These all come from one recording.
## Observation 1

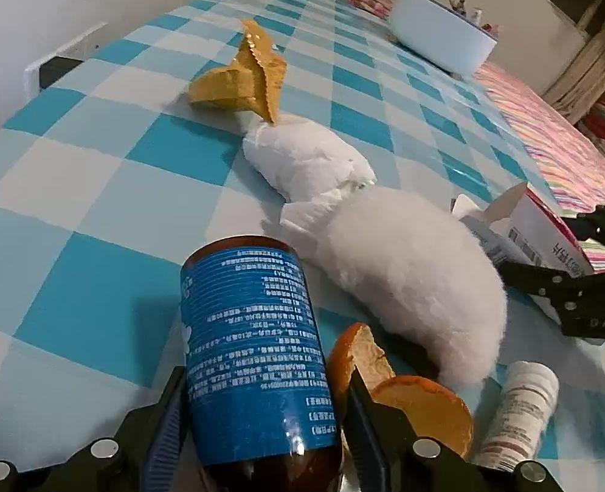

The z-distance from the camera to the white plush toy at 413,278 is 13.7 cm.
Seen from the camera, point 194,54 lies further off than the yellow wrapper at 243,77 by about 10.8 cm.
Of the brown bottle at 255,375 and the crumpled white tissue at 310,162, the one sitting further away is the crumpled white tissue.
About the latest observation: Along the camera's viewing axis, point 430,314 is 13.5 cm out.
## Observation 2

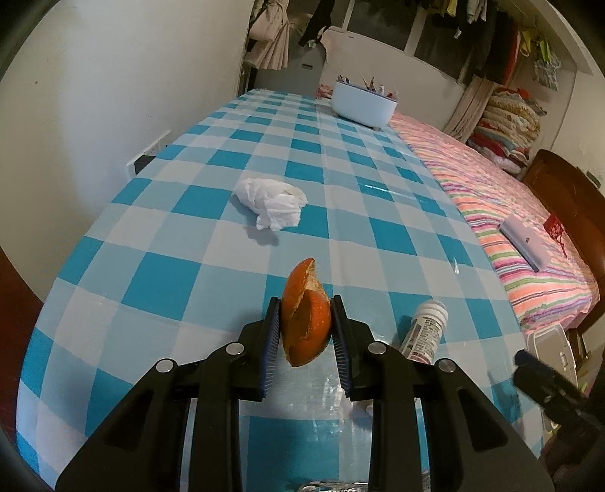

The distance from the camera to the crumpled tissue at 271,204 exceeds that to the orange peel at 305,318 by 11.1 cm.
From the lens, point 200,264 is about 18.8 cm away.
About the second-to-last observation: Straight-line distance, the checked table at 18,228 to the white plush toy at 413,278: 16.9 cm.
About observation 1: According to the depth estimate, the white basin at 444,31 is 55.9 cm from the camera.
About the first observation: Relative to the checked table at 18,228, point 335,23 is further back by 43.3 cm.
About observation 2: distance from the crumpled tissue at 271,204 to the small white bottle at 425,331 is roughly 17.0 cm
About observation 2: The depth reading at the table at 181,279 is 17.2 cm.
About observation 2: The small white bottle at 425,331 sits 15.4 cm from the camera.
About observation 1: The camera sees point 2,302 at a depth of 11.1 cm.
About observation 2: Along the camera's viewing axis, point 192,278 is 17.6 cm out.
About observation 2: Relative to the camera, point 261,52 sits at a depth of 116.1 cm.
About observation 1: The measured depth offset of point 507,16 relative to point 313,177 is 185.6 cm.
